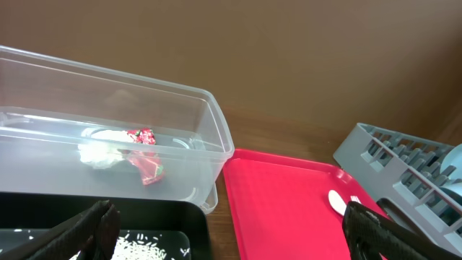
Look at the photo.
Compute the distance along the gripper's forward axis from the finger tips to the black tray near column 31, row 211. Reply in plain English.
91 millimetres ahead.

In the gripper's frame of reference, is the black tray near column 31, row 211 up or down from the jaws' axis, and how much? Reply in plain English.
Move the gripper 93 millimetres down.

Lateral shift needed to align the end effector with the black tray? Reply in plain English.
Close to 188 millimetres left.

